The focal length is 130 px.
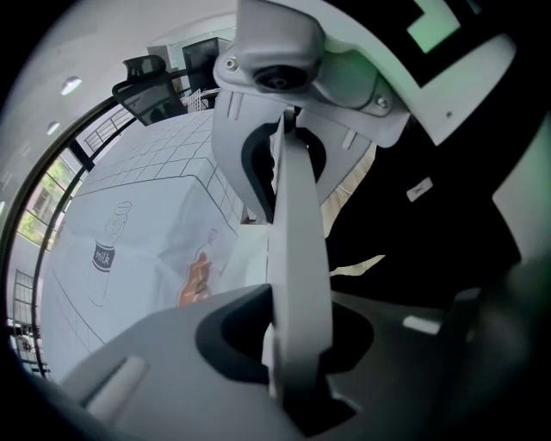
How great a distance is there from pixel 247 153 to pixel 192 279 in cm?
22.0

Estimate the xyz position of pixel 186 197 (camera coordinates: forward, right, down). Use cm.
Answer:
(17.0, -13.8, -3.4)

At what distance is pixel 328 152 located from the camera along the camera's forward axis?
0.232 ft

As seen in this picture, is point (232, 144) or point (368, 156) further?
point (368, 156)

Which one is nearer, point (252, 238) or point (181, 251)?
point (181, 251)

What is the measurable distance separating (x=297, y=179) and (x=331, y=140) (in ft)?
0.117

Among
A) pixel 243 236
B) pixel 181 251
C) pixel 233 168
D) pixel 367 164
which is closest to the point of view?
pixel 233 168

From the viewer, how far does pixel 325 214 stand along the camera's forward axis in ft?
3.410

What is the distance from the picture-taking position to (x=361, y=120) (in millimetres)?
52

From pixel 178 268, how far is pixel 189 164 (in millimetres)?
176

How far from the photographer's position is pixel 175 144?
24.0cm

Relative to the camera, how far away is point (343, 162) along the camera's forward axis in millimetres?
74

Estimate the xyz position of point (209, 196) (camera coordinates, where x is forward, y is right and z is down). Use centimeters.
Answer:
(22.9, -13.0, -4.5)

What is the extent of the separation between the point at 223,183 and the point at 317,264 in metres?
0.285

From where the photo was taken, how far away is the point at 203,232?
0.221 metres

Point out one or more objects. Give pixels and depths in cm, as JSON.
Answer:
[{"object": "white rail", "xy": [297, 232], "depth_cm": 7.3}]

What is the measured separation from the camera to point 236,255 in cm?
40.4

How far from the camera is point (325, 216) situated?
3.368 ft
